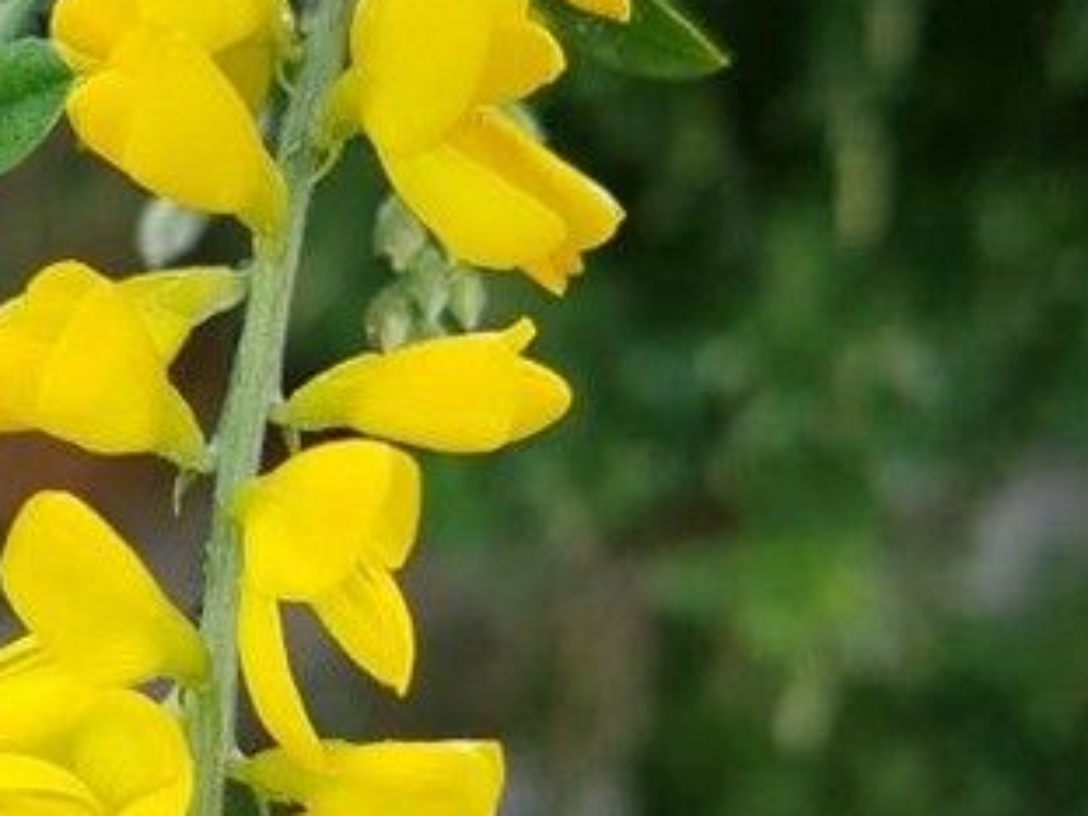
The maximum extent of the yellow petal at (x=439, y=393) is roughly 0.013 m.
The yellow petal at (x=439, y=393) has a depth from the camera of 0.179 m.
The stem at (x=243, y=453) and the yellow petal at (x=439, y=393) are 0.009 m apart.
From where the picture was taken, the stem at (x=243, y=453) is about 0.182 m away.
